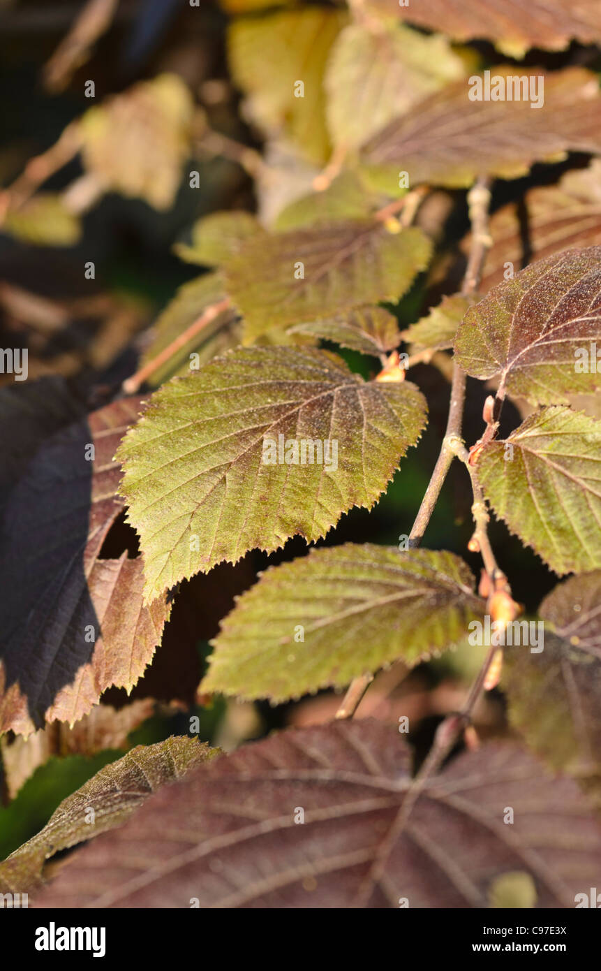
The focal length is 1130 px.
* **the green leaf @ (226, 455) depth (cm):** 25
